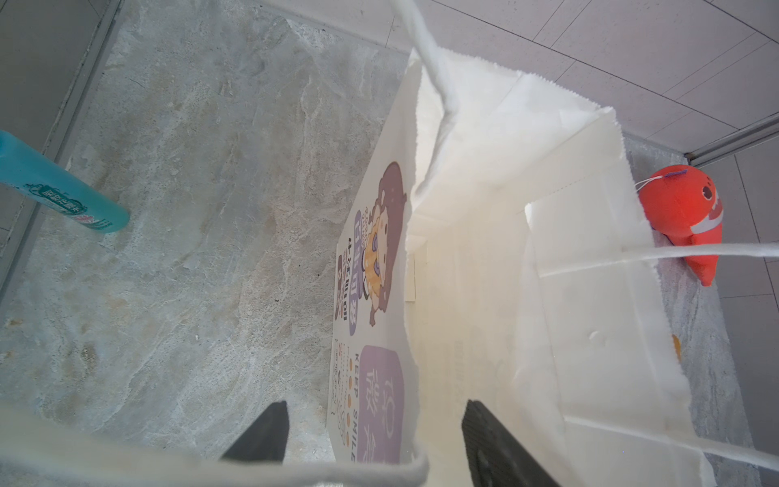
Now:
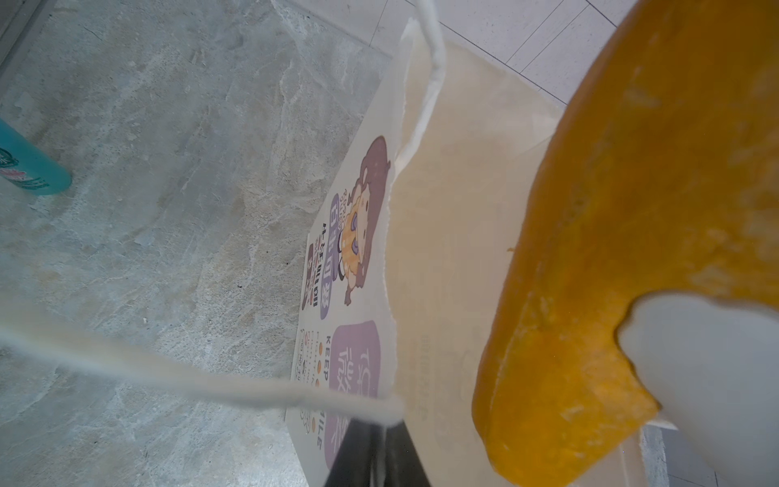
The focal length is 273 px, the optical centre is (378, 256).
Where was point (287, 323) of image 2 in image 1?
[322, 332]
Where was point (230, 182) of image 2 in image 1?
[262, 202]
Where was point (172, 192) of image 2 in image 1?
[212, 217]
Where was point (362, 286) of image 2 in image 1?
[384, 310]
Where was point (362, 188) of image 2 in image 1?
[380, 209]
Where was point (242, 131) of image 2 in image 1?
[269, 152]
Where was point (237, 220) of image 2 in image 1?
[270, 238]
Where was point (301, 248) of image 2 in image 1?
[331, 259]
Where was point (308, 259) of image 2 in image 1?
[338, 270]
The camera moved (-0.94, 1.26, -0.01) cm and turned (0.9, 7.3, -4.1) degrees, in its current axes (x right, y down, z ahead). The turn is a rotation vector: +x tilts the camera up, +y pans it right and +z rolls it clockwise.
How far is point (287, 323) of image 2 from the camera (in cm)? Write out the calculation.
In image 1: (322, 332)
Lens distortion: small
Without the rotation = (322, 332) rotated by (-0.9, -7.3, 4.1) degrees = (278, 334)
Shift in y = 334 - 323 = 11 px
Pixels from centre = 334 - 256 = 78 px
Depth = (focal length · move down - pixels from centre · move ahead) / shift = (273 · 1.26 - 78 · (-0.01)) / 11 = (343.98 - (-0.78)) / 11 = 344.76 / 11 = 31.3 cm
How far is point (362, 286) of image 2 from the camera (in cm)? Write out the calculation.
In image 1: (384, 310)
Lens distortion: small
Without the rotation = (384, 310) rotated by (-0.9, -7.3, 4.1) degrees = (345, 314)
Shift in y = 314 - 286 = 28 px
Pixels from centre = 314 - 256 = 58 px
Depth = (focal length · move down - pixels from centre · move ahead) / shift = (273 · 1.26 - 58 · (-0.01)) / 28 = (343.98 - (-0.58)) / 28 = 344.56 / 28 = 12.3 cm
